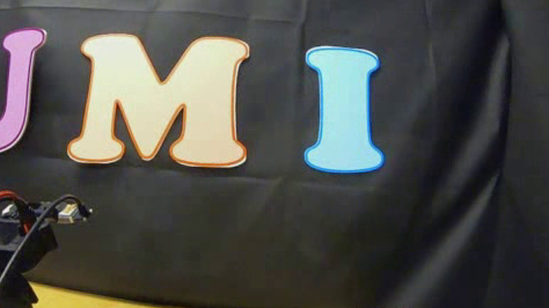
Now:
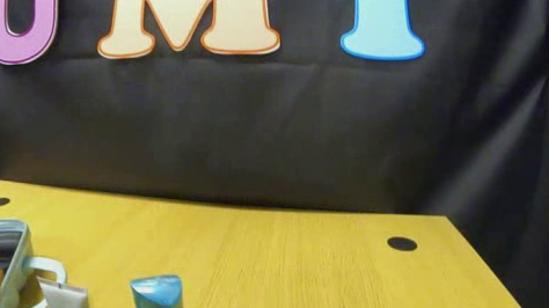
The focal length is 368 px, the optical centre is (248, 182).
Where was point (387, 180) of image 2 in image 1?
[344, 288]
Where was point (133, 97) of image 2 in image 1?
[101, 202]
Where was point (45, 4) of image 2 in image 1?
[18, 92]
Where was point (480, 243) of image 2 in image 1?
out of view
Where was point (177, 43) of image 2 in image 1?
[146, 152]
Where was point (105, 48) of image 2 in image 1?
[75, 150]
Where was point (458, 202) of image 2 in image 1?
[411, 303]
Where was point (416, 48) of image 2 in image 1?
[375, 159]
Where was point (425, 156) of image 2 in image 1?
[382, 260]
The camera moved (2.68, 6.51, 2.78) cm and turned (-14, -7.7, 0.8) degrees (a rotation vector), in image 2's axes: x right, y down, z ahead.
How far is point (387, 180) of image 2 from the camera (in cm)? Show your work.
In image 1: (344, 288)
Lens distortion: too large to triangulate
Estimated depth: about 71.0 cm
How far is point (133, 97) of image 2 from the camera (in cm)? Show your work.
In image 1: (101, 202)
Lens distortion: too large to triangulate
Estimated depth: about 69.0 cm
